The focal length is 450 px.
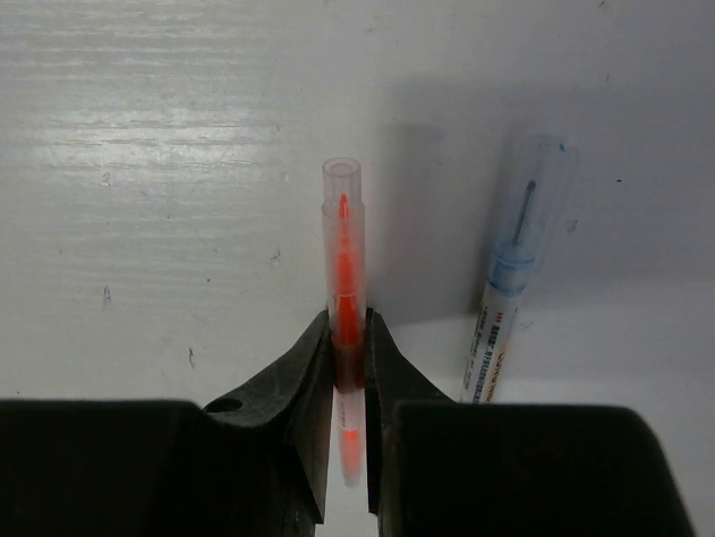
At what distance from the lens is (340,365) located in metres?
0.138

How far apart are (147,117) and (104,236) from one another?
0.043 metres

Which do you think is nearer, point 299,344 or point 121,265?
point 299,344

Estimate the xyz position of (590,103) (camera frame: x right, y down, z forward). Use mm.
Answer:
(55, -39, 102)

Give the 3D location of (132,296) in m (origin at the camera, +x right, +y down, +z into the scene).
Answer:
(-0.075, 0.009, 0.148)

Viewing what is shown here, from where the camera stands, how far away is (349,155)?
113mm

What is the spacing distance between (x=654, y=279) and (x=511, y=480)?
131 mm

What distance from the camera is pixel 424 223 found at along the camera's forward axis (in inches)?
4.93

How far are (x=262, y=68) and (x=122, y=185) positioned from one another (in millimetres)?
52

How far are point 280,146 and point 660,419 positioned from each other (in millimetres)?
186

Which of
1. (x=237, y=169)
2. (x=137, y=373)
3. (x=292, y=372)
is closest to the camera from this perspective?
(x=292, y=372)

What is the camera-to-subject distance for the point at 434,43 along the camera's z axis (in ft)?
0.315

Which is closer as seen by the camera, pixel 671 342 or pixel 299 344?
pixel 299 344

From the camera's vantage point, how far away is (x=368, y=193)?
0.120m

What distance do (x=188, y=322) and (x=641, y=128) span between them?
146mm

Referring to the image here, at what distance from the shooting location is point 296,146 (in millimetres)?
112

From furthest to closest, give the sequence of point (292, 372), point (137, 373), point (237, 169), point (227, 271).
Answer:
point (137, 373) > point (227, 271) > point (237, 169) > point (292, 372)

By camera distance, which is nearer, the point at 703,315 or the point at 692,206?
the point at 692,206

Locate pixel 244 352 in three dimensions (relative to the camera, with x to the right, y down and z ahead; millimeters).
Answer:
(-41, 31, 164)

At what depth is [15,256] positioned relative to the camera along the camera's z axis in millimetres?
139

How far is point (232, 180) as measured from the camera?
0.392 ft

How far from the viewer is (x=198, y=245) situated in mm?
134

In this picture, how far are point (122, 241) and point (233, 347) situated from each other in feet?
0.173
